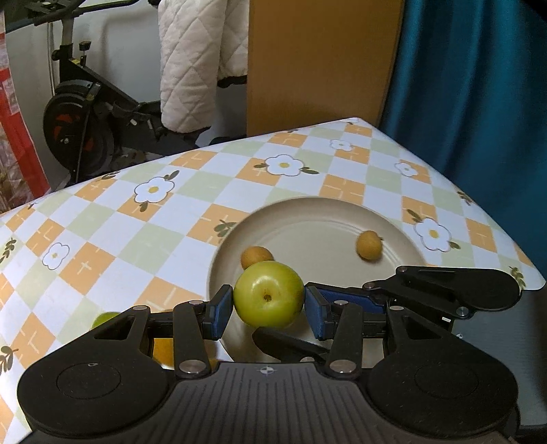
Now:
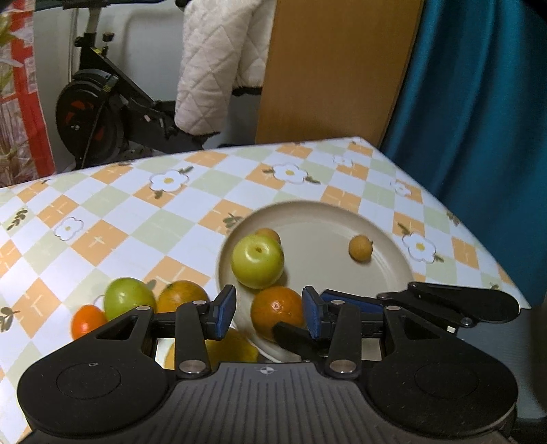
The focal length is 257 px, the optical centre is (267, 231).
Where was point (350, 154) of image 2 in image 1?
[348, 137]
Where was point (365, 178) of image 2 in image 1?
[367, 162]
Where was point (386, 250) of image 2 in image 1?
[397, 244]
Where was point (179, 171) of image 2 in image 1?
[165, 177]
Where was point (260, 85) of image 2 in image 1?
[245, 73]
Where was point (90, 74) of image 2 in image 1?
[71, 85]
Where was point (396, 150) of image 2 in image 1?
[396, 127]
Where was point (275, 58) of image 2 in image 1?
[256, 43]
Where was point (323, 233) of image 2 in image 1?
[326, 231]
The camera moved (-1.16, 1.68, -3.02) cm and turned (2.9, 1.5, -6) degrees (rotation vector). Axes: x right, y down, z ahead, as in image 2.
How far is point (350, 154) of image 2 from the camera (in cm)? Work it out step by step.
In image 1: (348, 137)
Lens distortion: too large to triangulate
Depth ≈ 46.2 cm
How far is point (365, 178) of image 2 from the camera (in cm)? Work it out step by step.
In image 1: (367, 162)
Lens distortion: too large to triangulate
Depth ≈ 40.1 cm
